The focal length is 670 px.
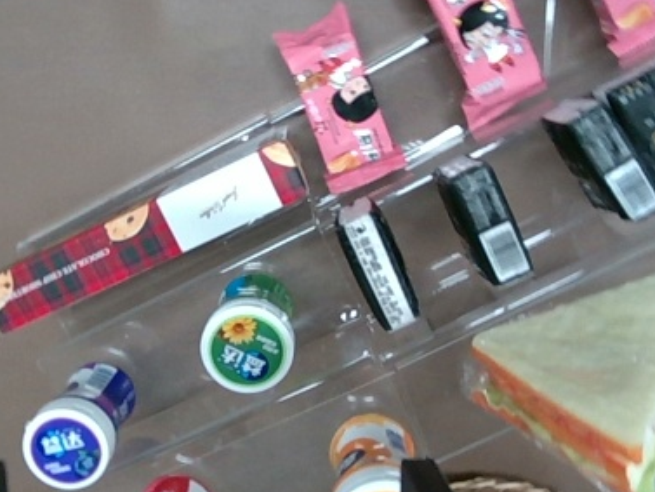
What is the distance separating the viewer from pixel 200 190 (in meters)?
0.427

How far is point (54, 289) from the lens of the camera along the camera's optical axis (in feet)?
1.438

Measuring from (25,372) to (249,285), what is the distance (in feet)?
0.861

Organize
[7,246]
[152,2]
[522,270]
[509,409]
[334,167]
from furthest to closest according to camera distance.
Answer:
[7,246], [152,2], [334,167], [522,270], [509,409]

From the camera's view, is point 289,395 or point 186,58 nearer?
point 289,395

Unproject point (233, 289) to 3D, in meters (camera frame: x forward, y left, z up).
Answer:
(0.442, 0.063, -0.029)

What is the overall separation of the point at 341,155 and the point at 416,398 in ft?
0.748

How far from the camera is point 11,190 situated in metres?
0.535

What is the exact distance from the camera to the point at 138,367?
0.504 m

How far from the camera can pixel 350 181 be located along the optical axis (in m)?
0.483

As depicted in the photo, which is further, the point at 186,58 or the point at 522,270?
the point at 186,58

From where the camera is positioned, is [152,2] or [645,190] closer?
[645,190]

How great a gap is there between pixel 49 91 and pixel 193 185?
190mm

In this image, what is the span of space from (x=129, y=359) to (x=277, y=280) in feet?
0.455

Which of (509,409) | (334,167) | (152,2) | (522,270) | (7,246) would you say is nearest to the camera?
(509,409)

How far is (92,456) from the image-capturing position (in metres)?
0.400

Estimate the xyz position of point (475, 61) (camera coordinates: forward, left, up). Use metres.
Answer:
(0.462, -0.098, 0.124)

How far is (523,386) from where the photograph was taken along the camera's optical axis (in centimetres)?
36.3

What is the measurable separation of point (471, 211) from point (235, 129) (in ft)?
0.704

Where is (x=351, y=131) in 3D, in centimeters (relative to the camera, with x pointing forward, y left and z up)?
(46.9, -1.6, 8.0)

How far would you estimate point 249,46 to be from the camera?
52.0 cm

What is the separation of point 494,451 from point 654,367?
276 millimetres

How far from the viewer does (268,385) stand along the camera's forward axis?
15.56 inches
